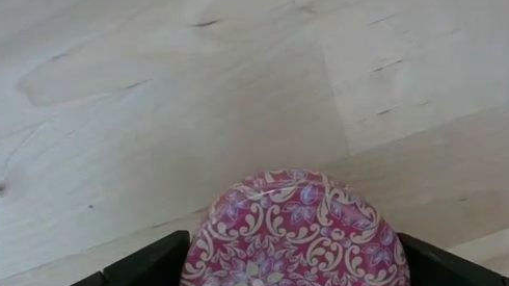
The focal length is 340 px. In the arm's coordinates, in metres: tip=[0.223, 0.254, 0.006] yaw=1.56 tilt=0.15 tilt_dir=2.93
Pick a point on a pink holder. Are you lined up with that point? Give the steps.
Pink holder: pixel (296, 283)
Going straight down, the gripper lands at: (287, 246)
Offset right in the picture ~ 0.000 m
Offset up in the picture ~ -0.001 m
Picture right, in the arm's axes = (cos(yaw), sin(yaw)) = (cos(1.56), sin(1.56)) = (0.011, 1.000)
Picture up, in the arm's axes = (-sin(yaw), cos(yaw)) = (-1.000, 0.011)
Move = offset right * picture right + offset up * picture up = 0.000 * (0.011, 1.000) + (-0.001) * (-1.000, 0.011) = (0.001, 0.000) m
Goal = tip + move = (0.223, 0.254) + (0.001, 0.000) = (0.224, 0.254) m
Distance to move = sqrt(0.001**2 + 0.000**2) = 0.001 m
Lined up (within 0.02 m)? 0.001 < 0.02, so yes
